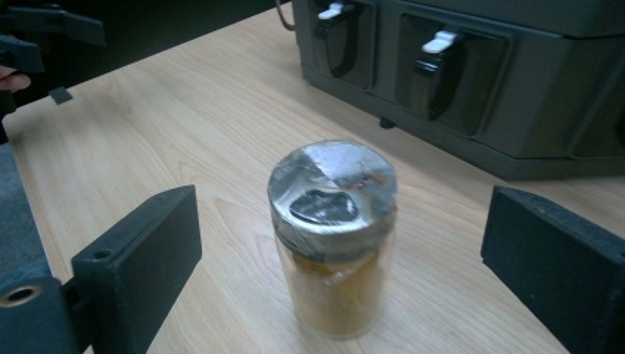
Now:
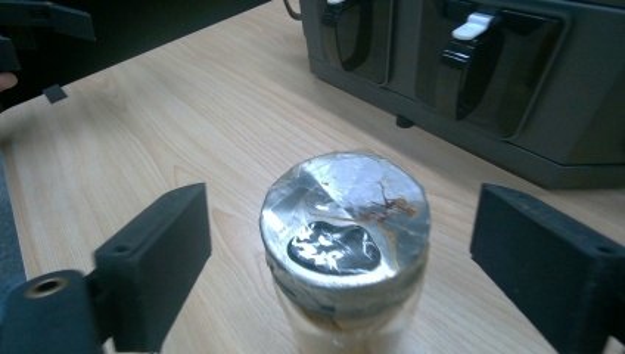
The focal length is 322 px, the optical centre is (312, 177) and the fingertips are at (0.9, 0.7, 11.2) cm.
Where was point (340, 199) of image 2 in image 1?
[329, 174]
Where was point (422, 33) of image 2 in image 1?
[399, 46]
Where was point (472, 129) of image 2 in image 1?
[442, 128]
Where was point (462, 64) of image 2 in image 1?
[430, 72]
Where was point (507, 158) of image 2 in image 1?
[472, 153]
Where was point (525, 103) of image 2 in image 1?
[483, 107]
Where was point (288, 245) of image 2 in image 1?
[290, 206]
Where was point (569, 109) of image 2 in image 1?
[518, 112]
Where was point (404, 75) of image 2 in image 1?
[385, 82]
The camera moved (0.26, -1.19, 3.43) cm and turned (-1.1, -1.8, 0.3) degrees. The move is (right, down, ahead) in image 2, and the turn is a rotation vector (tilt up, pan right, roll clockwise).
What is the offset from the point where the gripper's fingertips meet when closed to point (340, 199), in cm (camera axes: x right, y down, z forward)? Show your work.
Same point in image 1: (329, 174)
Lens distortion: small
With the camera's turn undone = (329, 174) rotated by (1.1, 1.8, -0.3) degrees = (339, 168)
Shift in y = 168 - 199 = -31 px
Pixels from centre = 168 - 177 = -9 px
Depth = (focal length * move down - pixels from centre * move ahead) / shift = (322 * (-1.19) - (-9) * 3.43) / (-31) = (-383.18 - (-30.87)) / (-31) = -352.31 / (-31) = 11.4 cm
Right of the camera = (x - centre x) * depth / focal length = (340 - 312) * 11.4 / 322 = 1.0 cm
Down from the camera = (y - centre y) * depth / focal length = (199 - 177) * 11.4 / 322 = 0.8 cm
From the fingertips = (right, down, depth) - fingertips = (1.0, 0.8, 11.4) - (0.9, 0.7, 11.2) = (0.1, 0.1, 0.2) cm
Is that point where the fingertips would close? yes
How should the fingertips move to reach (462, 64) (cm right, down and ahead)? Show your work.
Same point in image 1: (430, 72)
Lens distortion: small
With the camera's turn undone = (430, 72) rotated by (1.1, 1.8, -0.3) degrees = (442, 63)
Shift in x = 442 - 462 = -20 px
Pixels from centre = 442 - 312 = 130 px
Depth = (focal length * move right - pixels from centre * move ahead) / shift = (322 * 0.26 - 130 * 3.43) / (-20) = (83.72 - 445.9) / (-20) = -362.18 / (-20) = 18.1 cm
Right of the camera = (x - centre x) * depth / focal length = (462 - 312) * 18.1 / 322 = 8.4 cm
Down from the camera = (y - centre y) * depth / focal length = (64 - 177) * 18.1 / 322 = -6.4 cm
From the fingertips = (right, down, depth) - fingertips = (8.4, -6.4, 18.1) - (0.9, 0.7, 11.2) = (7.5, -7.1, 6.9) cm
Is that point where the fingertips would close? no
